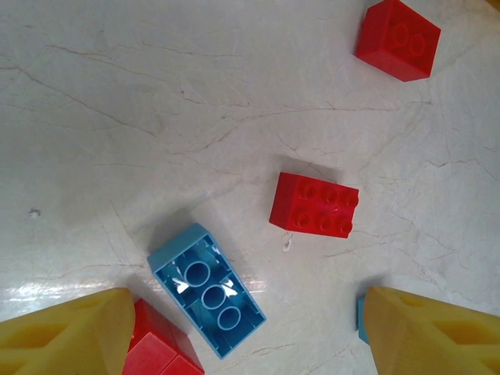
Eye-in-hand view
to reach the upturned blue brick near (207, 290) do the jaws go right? No
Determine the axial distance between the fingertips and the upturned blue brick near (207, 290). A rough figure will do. 5 centimetres in the pointing direction.
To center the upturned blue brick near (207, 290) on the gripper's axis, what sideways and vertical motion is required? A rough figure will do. Move 2 centimetres to the left and 4 centimetres down.
